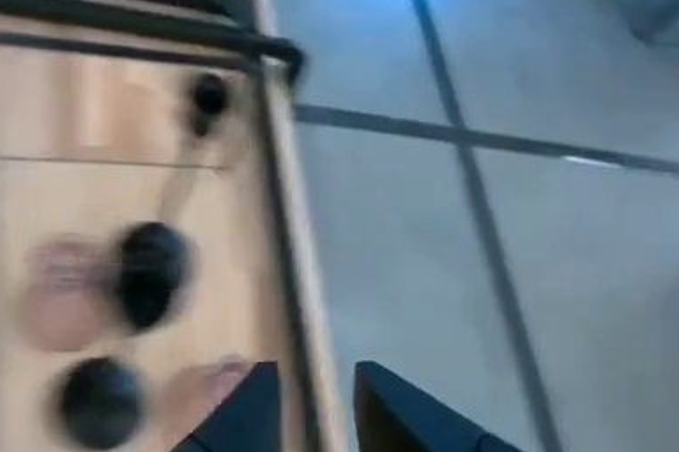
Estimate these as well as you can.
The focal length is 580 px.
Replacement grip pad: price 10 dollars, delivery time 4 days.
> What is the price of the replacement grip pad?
The replacement grip pad costs 10 dollars.
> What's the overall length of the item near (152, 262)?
Roughly 9.0 centimetres.
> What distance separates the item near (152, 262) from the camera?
Roughly 45.4 centimetres.
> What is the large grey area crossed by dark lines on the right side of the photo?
It is a tiled floor.
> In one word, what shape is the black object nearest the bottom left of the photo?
Round
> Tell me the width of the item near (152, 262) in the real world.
Roughly 6.0 centimetres.
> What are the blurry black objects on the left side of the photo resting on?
They are on a light wooden surface.
